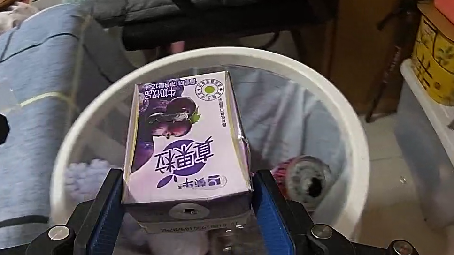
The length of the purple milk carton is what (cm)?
7.5 cm

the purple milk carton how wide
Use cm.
5.1 cm

